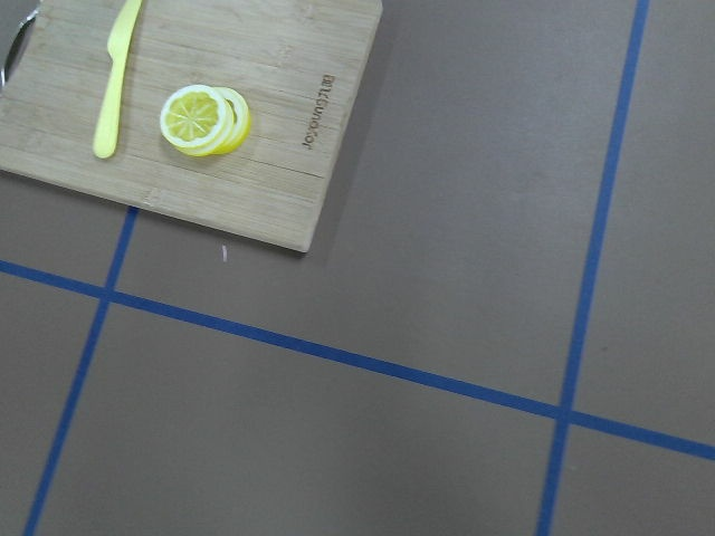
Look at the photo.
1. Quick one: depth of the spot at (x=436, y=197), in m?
~0.437 meters
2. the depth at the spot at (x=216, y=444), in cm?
~42.1 centimeters
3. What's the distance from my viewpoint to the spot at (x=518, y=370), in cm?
~40.4 centimeters
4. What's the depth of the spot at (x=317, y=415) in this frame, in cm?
~41.5 centimeters
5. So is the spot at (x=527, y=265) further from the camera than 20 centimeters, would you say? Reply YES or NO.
YES
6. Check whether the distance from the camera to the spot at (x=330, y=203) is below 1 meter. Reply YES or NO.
YES
